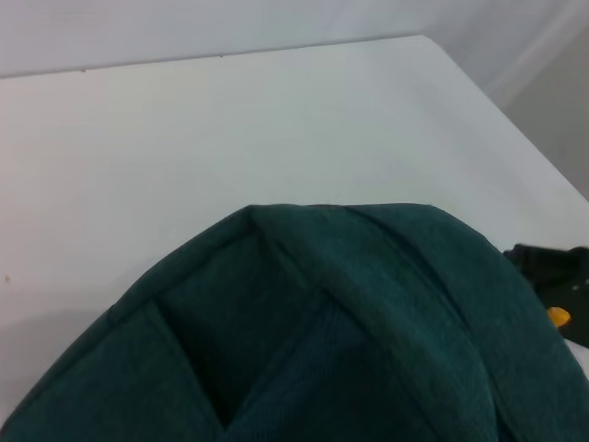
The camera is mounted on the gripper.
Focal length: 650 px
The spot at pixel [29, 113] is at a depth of 39 centimetres.
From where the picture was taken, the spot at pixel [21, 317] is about 31 centimetres away.
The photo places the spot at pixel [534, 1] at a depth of 95 centimetres.
